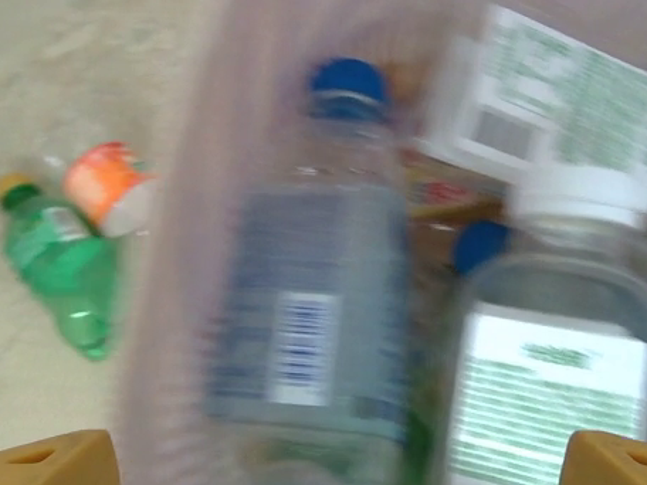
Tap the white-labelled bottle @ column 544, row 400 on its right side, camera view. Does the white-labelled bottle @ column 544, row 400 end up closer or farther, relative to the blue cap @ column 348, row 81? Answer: closer
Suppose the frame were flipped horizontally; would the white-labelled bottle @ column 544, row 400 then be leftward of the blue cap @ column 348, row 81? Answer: yes
